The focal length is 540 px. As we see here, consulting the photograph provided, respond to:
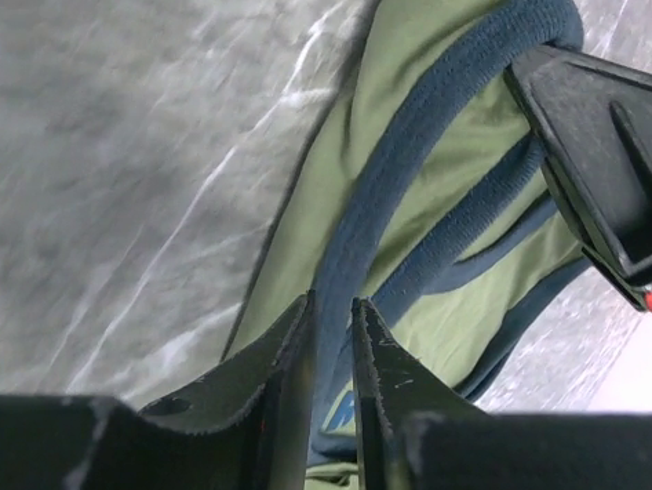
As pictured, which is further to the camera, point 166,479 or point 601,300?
point 601,300

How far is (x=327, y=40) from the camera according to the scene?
16.8cm

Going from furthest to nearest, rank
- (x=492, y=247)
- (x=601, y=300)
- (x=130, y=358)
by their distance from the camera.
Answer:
(x=601, y=300), (x=492, y=247), (x=130, y=358)

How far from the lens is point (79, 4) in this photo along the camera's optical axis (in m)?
0.12

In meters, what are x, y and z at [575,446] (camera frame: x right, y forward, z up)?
(0.015, 0.032, -0.012)

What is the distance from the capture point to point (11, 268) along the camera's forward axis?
14.1 cm

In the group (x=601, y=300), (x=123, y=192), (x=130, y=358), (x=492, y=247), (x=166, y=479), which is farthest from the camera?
(x=601, y=300)

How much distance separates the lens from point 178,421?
0.07 meters

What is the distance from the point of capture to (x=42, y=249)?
14.4 centimetres

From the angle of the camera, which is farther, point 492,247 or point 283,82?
point 492,247

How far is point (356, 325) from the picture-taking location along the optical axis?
4.82 inches

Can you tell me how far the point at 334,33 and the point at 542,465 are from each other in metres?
0.16

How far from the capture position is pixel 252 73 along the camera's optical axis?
0.16 meters

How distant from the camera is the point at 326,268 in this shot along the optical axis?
19.9cm

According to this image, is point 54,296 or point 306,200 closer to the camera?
point 54,296

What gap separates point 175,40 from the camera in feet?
0.46

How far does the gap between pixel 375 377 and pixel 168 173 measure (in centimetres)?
9.5

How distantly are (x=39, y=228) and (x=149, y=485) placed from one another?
0.12 metres

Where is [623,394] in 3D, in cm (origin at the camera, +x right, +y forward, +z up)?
(42.0, 73.5, -21.0)

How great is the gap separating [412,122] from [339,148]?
0.03m

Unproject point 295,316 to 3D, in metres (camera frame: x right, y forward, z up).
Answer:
(-0.007, 0.125, -0.017)

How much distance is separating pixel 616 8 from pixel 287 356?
0.28 metres

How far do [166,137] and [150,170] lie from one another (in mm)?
10
